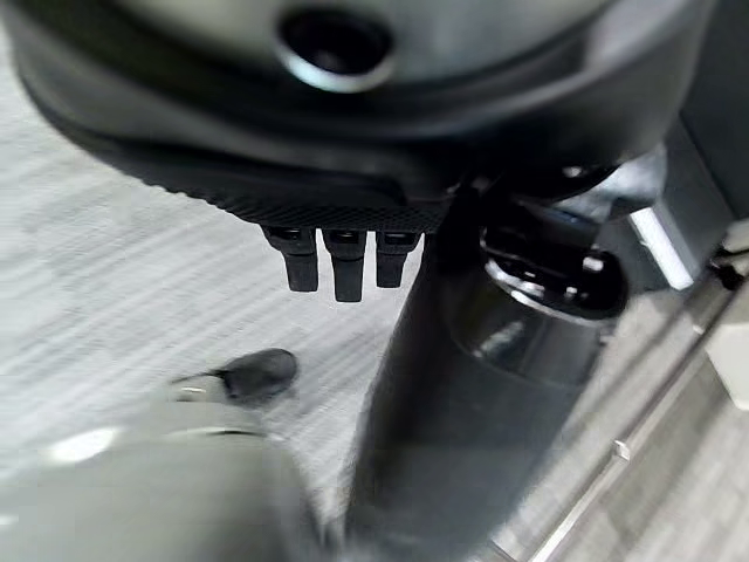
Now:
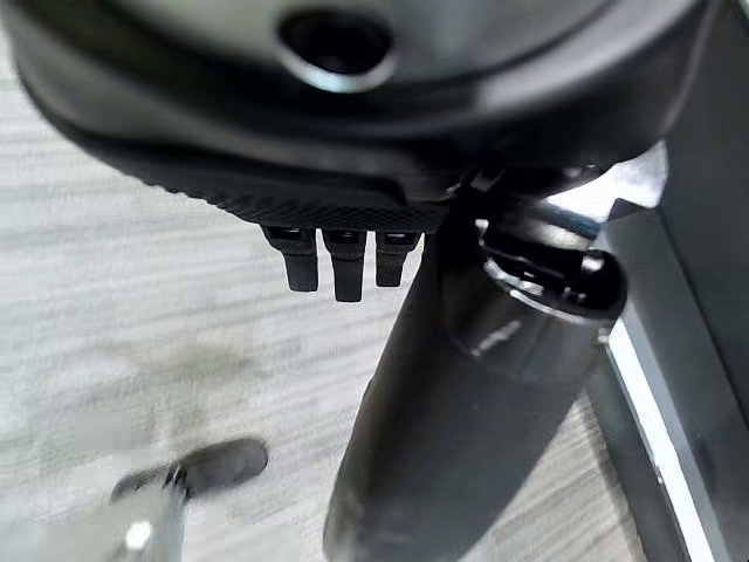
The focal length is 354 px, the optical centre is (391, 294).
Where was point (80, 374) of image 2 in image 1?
[69, 204]
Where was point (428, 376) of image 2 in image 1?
on the gripper
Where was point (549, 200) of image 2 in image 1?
moved
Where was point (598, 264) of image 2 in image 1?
on the gripper
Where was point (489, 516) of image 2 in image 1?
on the gripper
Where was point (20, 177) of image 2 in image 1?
out of view
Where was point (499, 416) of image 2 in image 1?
on the gripper
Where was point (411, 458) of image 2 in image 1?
on the gripper
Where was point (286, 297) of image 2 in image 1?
hidden
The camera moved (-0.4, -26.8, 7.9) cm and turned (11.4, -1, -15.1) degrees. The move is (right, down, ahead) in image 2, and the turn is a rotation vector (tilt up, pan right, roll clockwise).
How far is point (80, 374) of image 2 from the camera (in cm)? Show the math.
Match in image 1: (69, 204)
Lens distortion: small
Without the rotation = (69, 204) rotated by (-11.4, 1, 15.1) degrees = (119, 202)
Parallax in y = 202 - 374 = -172 px
Pixels from centre = 202 - 294 = -92 px
Depth = (focal length * move down - pixels from centre * move ahead) / parallax = (354 * (-26.8) - (-92) * 7.9) / (-172) = (-9487.2 - (-726.8)) / (-172) = -8760.4 / (-172) = 50.9 cm
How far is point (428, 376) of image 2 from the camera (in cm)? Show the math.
Match in image 1: it moves with the camera, so can't triangulate
Estimated depth ~ 8.2 cm
